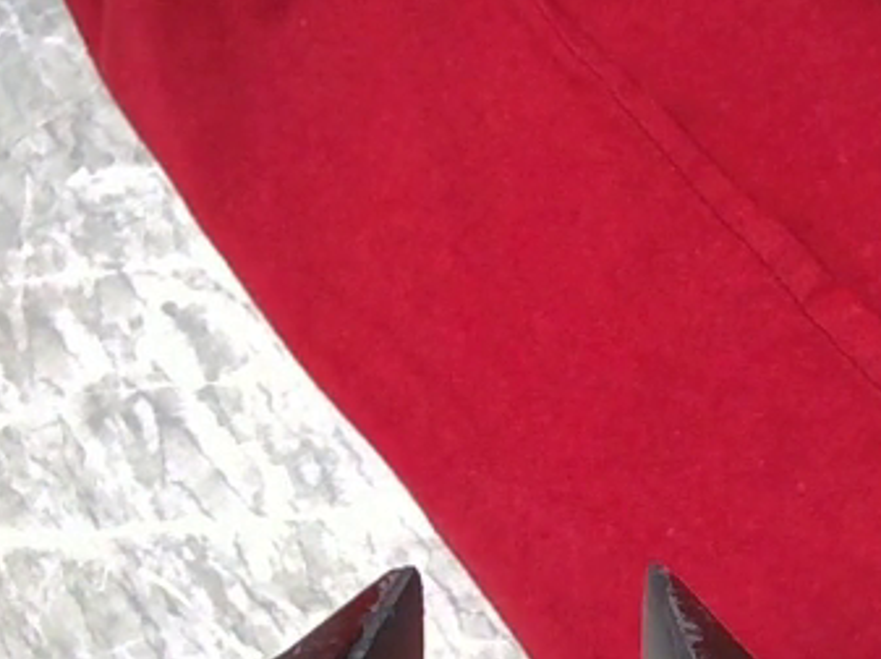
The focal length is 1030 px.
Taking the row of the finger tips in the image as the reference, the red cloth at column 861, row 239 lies above it.
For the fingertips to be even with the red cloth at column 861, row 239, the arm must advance 12cm.
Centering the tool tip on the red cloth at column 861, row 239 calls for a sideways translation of 7cm to the right.
